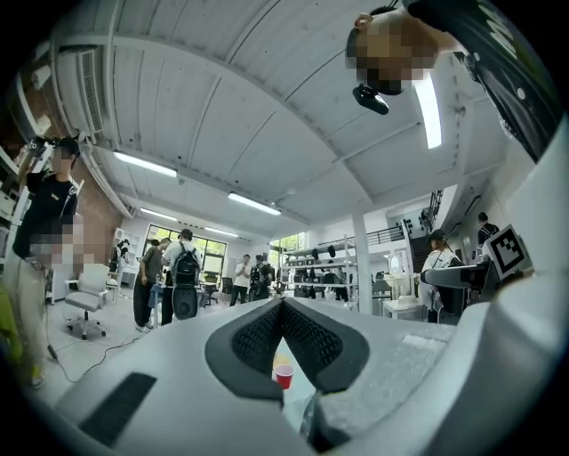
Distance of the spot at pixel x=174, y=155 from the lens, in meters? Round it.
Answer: 1.86 meters.
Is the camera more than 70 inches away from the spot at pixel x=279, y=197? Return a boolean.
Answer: True
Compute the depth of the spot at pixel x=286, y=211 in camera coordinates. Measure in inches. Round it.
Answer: Roughly 145 inches.
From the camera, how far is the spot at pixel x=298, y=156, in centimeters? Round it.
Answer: 201 centimeters.
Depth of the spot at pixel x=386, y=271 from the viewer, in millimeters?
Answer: Estimated at 6499 millimeters.
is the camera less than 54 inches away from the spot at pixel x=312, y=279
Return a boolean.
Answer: False
